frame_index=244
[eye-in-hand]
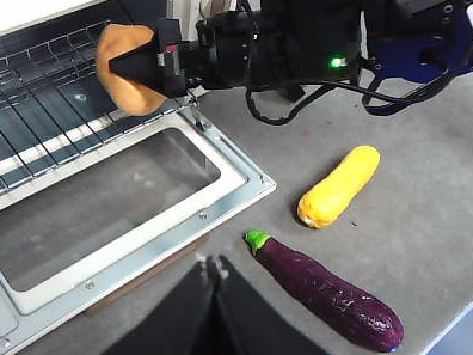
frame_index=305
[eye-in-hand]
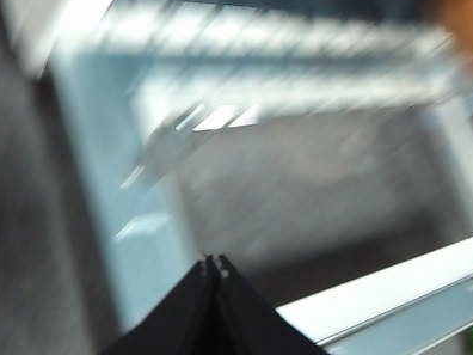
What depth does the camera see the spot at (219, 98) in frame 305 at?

10.0 in from the camera.

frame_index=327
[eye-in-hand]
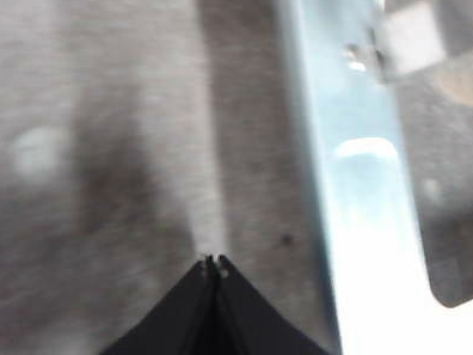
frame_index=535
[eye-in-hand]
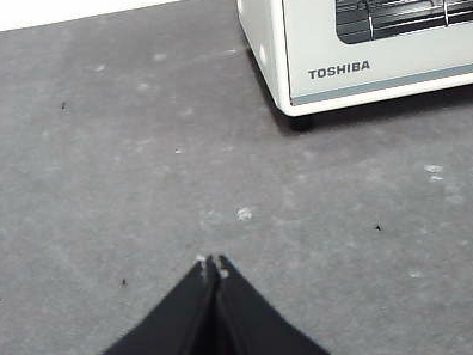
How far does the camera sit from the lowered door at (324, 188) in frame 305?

Around 13.1 in.

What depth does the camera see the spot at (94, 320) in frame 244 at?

Depth: 18.7 in.

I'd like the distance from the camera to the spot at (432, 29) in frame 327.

I'd estimate 7.9 in.

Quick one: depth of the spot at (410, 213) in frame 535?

It's roughly 12.6 in from the lens.

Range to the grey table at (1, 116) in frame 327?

5.1 in from the camera.

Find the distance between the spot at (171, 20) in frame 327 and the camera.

It's about 6.3 in away.

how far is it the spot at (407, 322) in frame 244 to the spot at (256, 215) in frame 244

I get 6.9 in.

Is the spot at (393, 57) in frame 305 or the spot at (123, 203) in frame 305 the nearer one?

The spot at (123, 203) in frame 305 is nearer the lens.

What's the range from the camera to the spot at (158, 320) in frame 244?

Looks like 3.8 in.

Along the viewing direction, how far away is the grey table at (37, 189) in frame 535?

About 15.4 in.

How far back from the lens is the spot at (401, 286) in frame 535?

The spot at (401, 286) in frame 535 sits about 10.9 in away.

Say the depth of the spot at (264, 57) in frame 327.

It's 7.1 in away.

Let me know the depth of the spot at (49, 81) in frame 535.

Around 21.9 in.

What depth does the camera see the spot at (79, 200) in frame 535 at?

Its depth is about 14.7 in.

